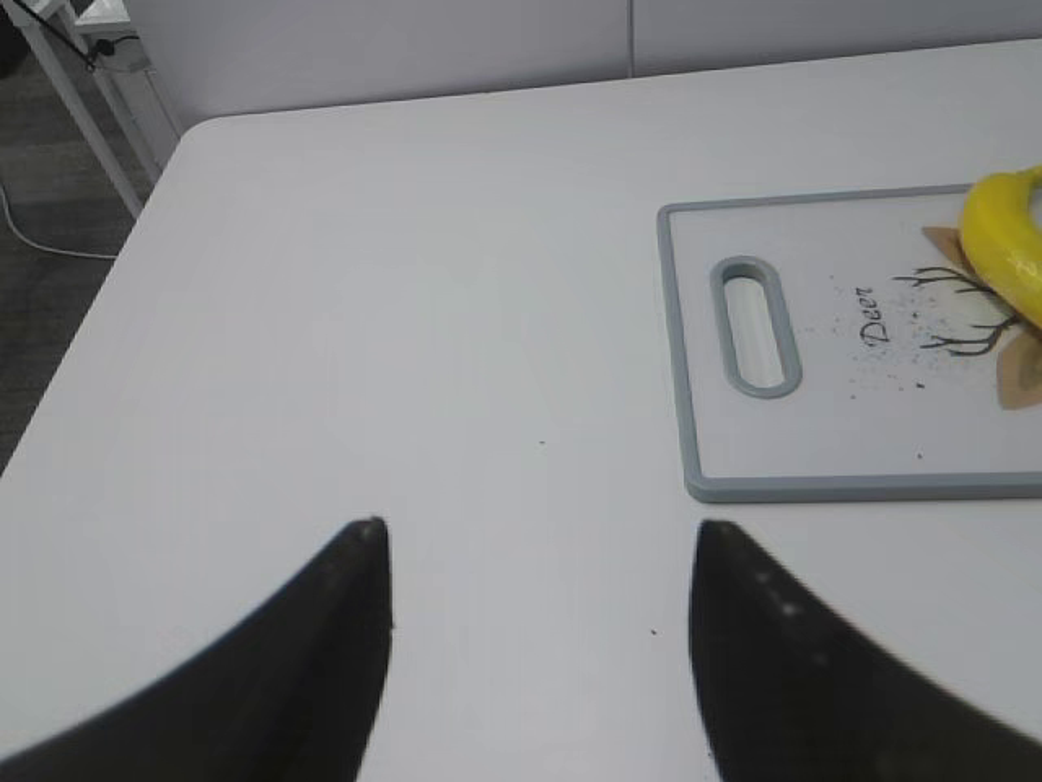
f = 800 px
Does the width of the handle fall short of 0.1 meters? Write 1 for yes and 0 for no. 1
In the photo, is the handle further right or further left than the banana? left
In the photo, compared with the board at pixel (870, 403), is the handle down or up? up
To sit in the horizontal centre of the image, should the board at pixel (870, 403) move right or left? left
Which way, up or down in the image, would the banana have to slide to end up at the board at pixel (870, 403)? down
